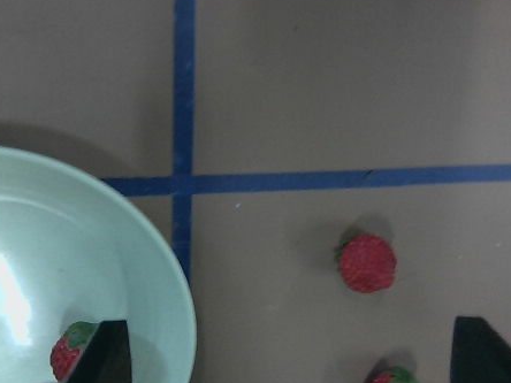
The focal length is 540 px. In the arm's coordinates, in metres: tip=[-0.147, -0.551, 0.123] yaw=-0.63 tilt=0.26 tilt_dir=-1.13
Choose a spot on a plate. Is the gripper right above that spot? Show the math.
Plate: pixel (2, 244)
Spot straight below the gripper: (222, 200)
Offset right in the image ~ -0.106 m
Offset up in the image ~ -0.011 m
Image right, in the arm's axes = (cos(yaw), sin(yaw)) = (cos(-0.63), sin(-0.63)) = (0.808, -0.589)
Image up, in the arm's axes = (-sin(yaw), cos(yaw)) = (0.589, 0.808)
Move = offset right * image right + offset up * image up = -0.106 * (0.808, -0.589) + (-0.011) * (0.589, 0.808) = (-0.092, 0.054) m
Target = tip + move = (-0.147, -0.551) + (-0.092, 0.054) = (-0.239, -0.497) m
Distance to move = sqrt((-0.092)**2 + 0.054**2) = 0.107 m
Lined up (within 0.02 m)? 0.107 >= 0.02, so no
